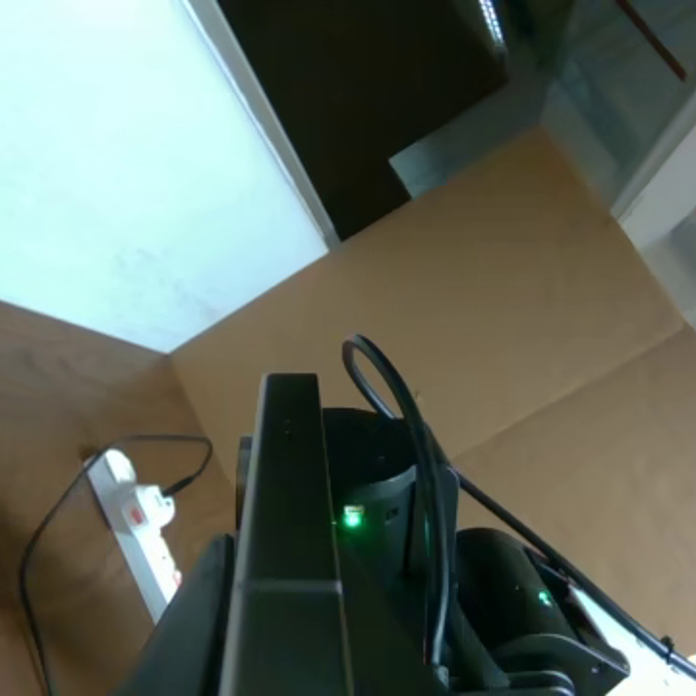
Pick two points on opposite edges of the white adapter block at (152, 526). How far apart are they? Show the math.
Real size ≈ 6.3 cm
Edge pixels: (119, 542), (173, 517)
Size in the image = √((173 − 119)² + (542 − 517)²) = 60 px
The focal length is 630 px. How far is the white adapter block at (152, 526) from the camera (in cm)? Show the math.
Distance = focal length × real size ÷ size in the image = 630 × 6.3 ÷ 60 = 66.2 cm
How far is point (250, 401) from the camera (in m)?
1.099
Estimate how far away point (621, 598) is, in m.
0.905
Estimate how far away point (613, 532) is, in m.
0.917
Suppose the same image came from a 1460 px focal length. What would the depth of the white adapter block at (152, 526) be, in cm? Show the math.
Distance = focal length × real size ÷ size in the image = 1460 × 6.3 ÷ 60 = 153.3 cm
